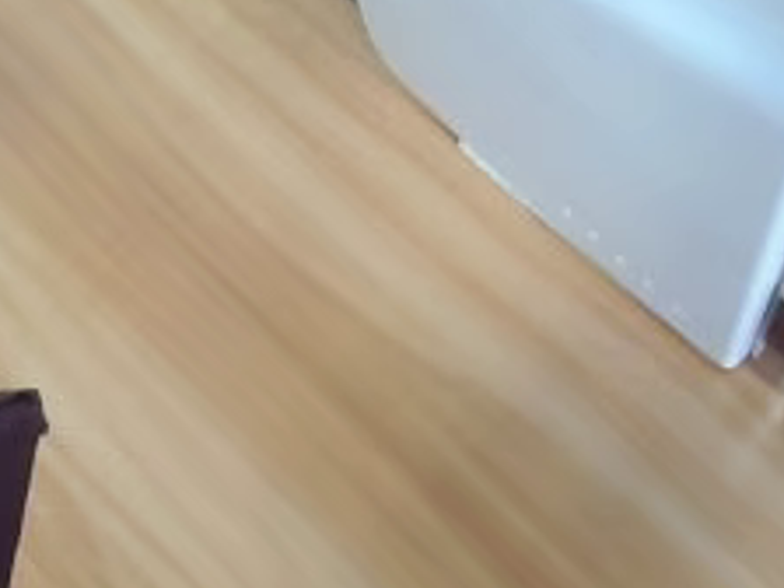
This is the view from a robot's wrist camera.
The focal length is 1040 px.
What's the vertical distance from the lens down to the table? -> The lens's height over the table is 33.1 cm.
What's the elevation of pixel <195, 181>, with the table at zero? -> Measured up from the table, pixel <195, 181> is at 0.0 cm.
